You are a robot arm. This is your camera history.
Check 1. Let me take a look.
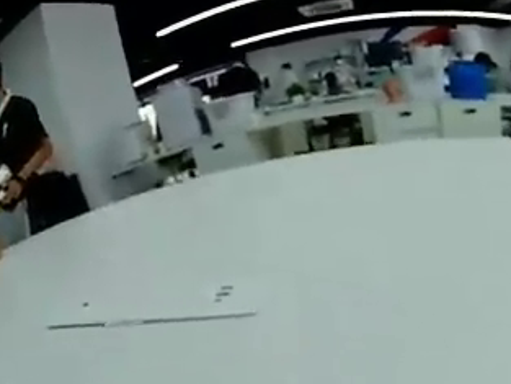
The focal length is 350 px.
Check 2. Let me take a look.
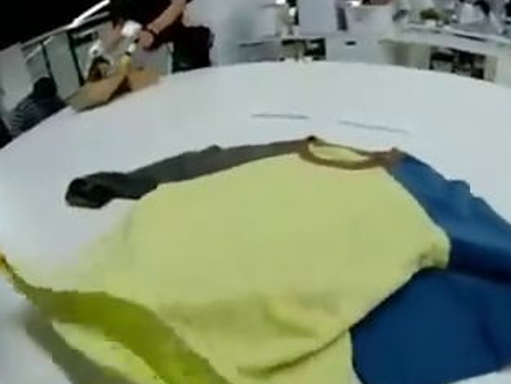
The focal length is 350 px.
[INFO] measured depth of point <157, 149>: 0.60m
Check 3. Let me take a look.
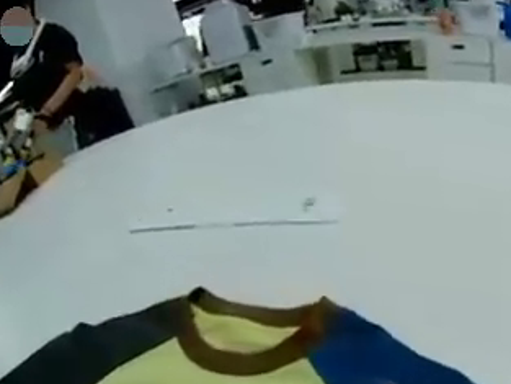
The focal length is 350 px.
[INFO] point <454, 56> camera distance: 1.73m
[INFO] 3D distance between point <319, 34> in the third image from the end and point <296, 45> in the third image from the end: 0.46m
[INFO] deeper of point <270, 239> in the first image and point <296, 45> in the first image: point <296, 45> in the first image
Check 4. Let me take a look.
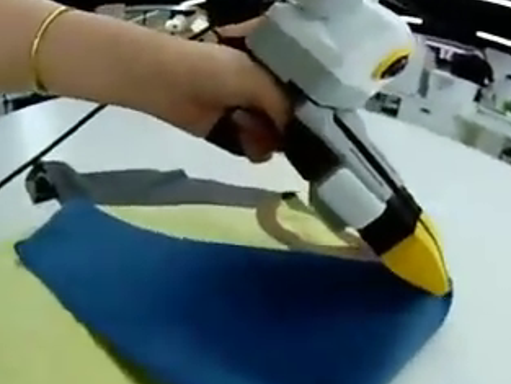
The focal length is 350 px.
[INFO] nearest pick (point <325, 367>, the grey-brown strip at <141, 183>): point <325, 367>
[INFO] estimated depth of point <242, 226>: 0.30m
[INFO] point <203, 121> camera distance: 0.20m
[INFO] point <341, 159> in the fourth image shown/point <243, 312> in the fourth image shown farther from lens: point <243, 312> in the fourth image shown
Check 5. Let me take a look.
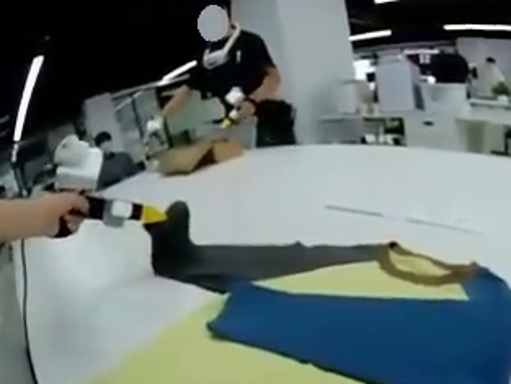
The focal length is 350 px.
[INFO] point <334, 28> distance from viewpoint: 3.20m
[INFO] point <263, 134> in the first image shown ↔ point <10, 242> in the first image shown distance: 1.80m
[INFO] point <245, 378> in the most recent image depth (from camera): 0.28m
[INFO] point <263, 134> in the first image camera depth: 2.53m
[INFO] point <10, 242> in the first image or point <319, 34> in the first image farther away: point <319, 34> in the first image
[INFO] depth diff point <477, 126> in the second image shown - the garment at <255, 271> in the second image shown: 0.25m
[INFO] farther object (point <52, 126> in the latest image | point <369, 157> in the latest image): point <52, 126> in the latest image
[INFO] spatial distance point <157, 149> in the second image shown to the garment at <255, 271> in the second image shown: 0.41m
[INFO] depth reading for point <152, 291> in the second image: 0.26m
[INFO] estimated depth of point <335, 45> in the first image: 6.03m
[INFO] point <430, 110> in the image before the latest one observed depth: 2.10m
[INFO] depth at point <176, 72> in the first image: 6.02m
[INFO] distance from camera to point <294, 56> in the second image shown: 3.24m
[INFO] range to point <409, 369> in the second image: 0.17m
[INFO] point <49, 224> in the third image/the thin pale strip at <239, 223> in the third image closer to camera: the thin pale strip at <239, 223> in the third image
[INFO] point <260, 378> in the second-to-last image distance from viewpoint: 0.15m
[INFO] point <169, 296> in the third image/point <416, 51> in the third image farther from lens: point <416, 51> in the third image
